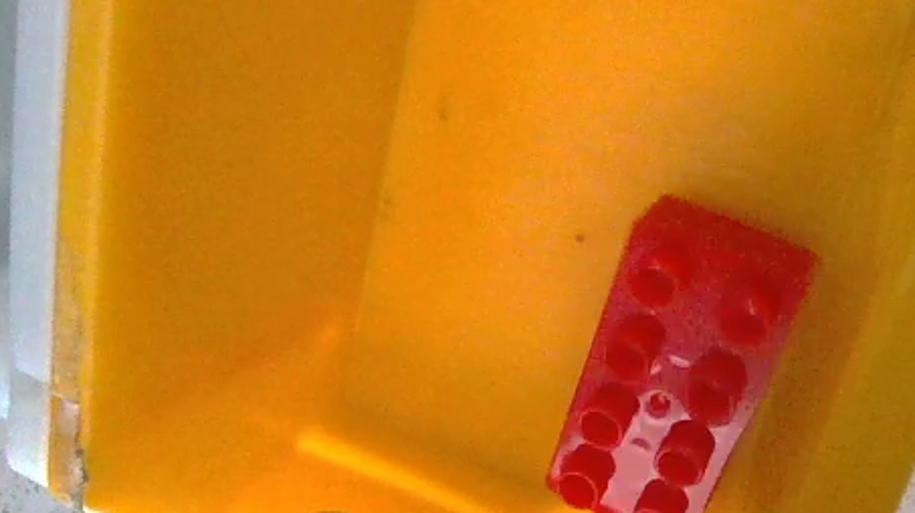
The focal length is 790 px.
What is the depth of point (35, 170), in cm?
11.6
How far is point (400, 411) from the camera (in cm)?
19.2
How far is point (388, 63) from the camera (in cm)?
16.8
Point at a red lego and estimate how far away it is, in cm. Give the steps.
Pixel: (679, 368)
Endpoints: (594, 339), (756, 407)
Apparent size = √((756 - 594)² + (407 - 339)²) = 176 px
Actual size ≈ 3.1 cm
Distance = focal length × actual size / apparent size = 790 × 3.1 / 176 = 13.9 cm
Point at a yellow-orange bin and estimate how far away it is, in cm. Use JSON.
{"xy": [227, 69], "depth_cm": 12.7}
